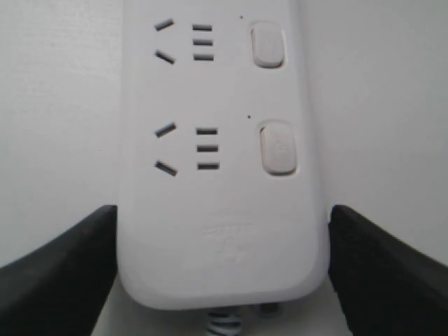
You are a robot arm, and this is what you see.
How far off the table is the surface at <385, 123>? 0.0 centimeters
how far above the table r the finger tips 2.0 centimeters
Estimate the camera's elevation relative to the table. 14.2 centimeters
